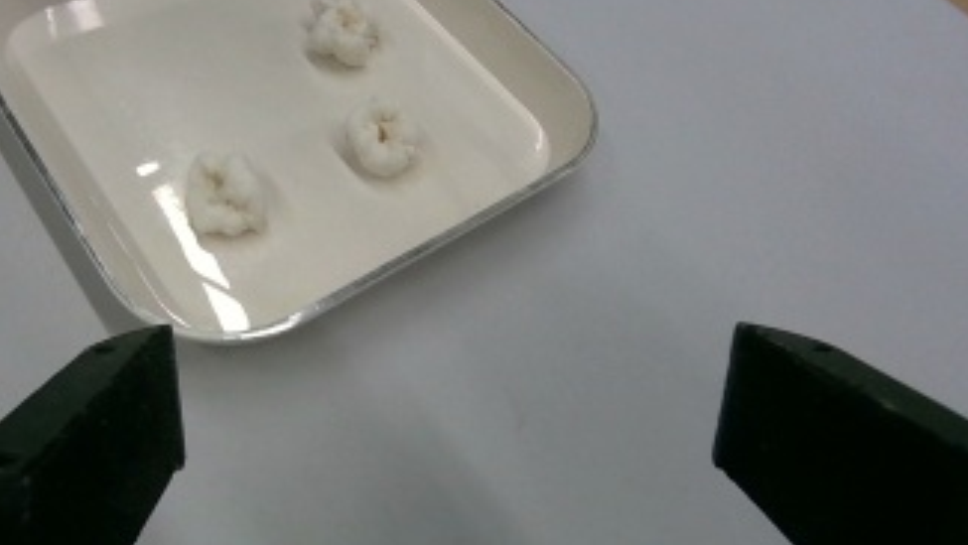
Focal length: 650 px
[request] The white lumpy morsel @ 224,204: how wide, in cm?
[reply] The white lumpy morsel @ 224,204: about 2 cm.
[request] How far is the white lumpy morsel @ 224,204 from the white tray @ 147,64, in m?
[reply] 0.07 m
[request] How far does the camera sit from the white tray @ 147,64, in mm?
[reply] Somewhere near 199 mm.
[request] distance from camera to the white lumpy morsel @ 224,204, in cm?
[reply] The depth is 17 cm.
